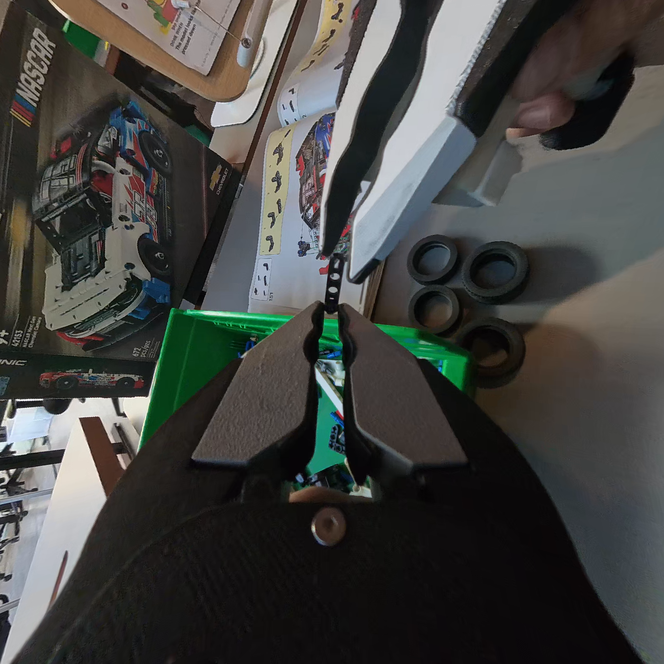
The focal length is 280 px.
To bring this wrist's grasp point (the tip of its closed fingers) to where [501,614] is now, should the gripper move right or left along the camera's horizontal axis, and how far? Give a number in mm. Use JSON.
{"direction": "right", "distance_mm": 25}

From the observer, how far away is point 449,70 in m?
0.08

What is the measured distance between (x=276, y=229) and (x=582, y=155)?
293 mm

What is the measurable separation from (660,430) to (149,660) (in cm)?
23.9

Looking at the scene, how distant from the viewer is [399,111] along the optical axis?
12.3 cm

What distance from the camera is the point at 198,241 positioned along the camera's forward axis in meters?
0.49

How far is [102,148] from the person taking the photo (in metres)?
0.37

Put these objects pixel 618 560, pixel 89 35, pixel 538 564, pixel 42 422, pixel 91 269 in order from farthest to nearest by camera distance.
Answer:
1. pixel 42 422
2. pixel 89 35
3. pixel 91 269
4. pixel 618 560
5. pixel 538 564

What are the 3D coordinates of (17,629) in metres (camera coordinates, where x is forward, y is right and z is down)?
(0.533, -0.601, 0.569)

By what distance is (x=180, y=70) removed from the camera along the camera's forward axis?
36.4cm

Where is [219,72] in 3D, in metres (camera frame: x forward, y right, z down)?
(0.381, -0.154, -0.355)

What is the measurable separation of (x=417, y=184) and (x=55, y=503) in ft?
2.57

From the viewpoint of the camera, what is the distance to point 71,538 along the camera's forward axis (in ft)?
1.46

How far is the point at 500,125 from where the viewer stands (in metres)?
0.10

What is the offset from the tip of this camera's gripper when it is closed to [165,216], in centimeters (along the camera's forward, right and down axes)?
(29.3, -26.5, -16.9)

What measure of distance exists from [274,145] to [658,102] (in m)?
0.35

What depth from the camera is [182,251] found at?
1.578ft

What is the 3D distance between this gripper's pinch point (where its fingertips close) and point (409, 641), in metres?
0.13

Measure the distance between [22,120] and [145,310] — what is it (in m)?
0.26

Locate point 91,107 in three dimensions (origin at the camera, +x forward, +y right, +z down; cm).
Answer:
(34.5, -29.7, -27.8)

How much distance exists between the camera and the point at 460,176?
0.345 feet

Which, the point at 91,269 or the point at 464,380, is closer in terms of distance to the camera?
the point at 464,380

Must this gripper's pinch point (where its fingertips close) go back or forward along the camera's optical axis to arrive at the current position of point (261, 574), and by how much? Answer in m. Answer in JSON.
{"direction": "back", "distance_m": 0.108}

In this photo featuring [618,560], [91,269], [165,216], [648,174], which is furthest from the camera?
[165,216]

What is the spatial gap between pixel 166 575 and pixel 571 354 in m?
0.23

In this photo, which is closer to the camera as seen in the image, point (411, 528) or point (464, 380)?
point (411, 528)

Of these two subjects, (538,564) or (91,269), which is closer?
(538,564)
